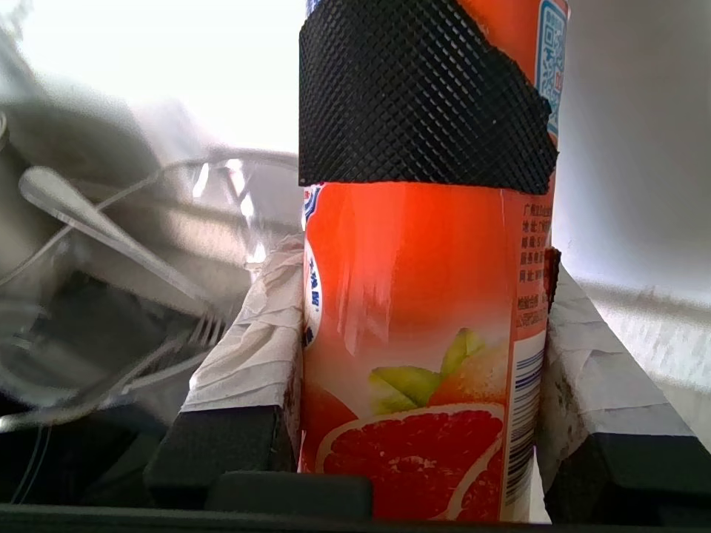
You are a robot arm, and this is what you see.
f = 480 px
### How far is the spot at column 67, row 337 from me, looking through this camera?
Roughly 10.1 inches.

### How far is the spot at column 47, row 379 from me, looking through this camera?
Roughly 8.1 inches.

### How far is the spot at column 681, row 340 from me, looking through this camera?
Roughly 8.3 inches.

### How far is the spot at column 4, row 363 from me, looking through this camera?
Roughly 7.9 inches.

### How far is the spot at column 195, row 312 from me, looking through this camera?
Roughly 12.3 inches.

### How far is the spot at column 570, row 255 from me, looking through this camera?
Roughly 8.6 inches.

